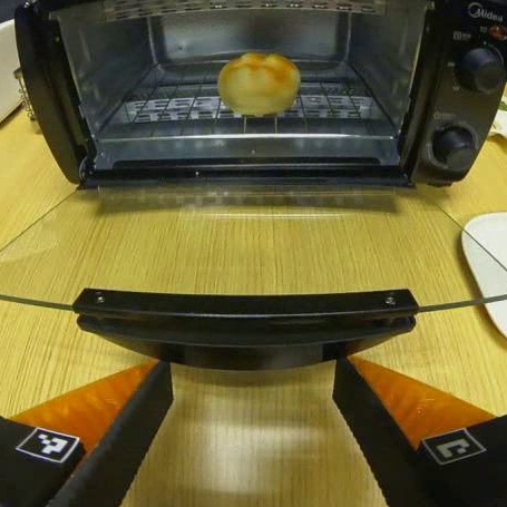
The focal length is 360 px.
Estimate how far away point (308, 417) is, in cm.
15.1
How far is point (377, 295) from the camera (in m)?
0.123
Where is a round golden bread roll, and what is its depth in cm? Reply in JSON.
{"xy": [259, 83], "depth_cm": 24.7}
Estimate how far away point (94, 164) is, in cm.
26.0
